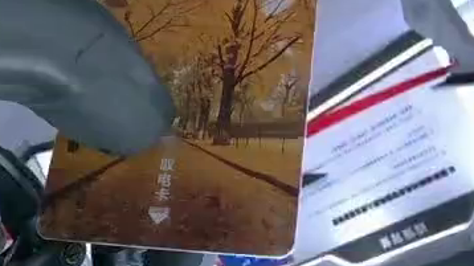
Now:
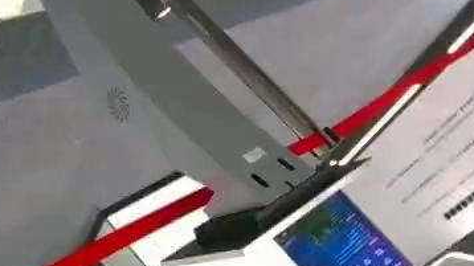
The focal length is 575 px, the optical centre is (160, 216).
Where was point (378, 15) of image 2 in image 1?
[330, 24]
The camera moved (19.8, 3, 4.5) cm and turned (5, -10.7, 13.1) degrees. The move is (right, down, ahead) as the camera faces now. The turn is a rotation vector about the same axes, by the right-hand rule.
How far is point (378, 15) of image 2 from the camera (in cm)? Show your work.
In image 1: (330, 24)
Lens distortion: small
With the camera's turn undone = (330, 24) rotated by (-5, 10.7, -13.1) degrees = (401, 20)
Disparity in x = 401 − 378 = 23 px
Pixels from centre = 401 − 160 = 241 px
Depth = (focal length × move right − pixels from centre × move ahead) ÷ disparity = (575 × 19.8 − 241 × 4.5) ÷ 23 = (11385 − 1084.5) ÷ 23 = 10300.5 ÷ 23 = 447.8 cm
